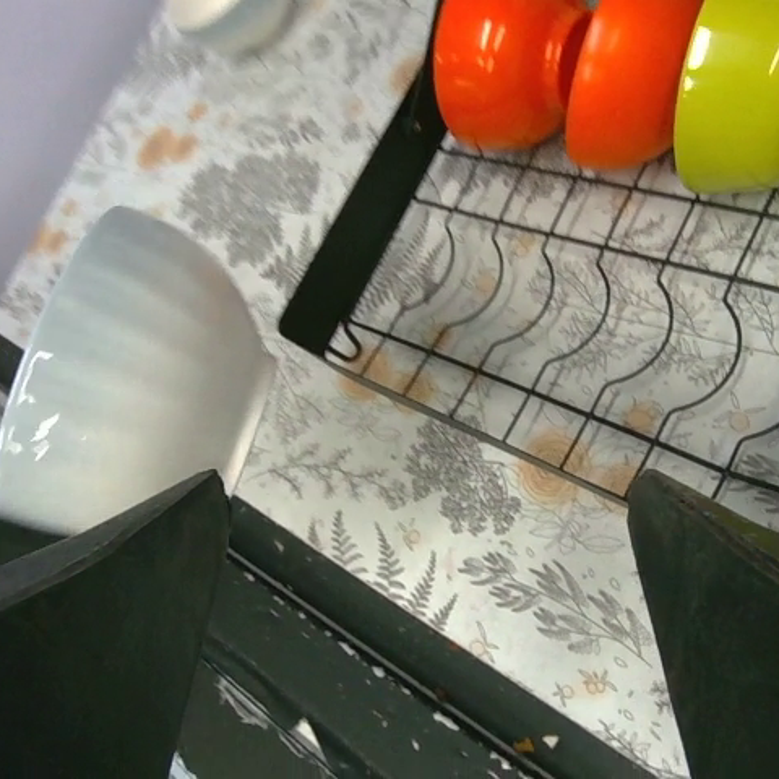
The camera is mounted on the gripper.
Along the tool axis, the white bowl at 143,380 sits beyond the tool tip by 5.2 cm.
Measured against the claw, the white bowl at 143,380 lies left.
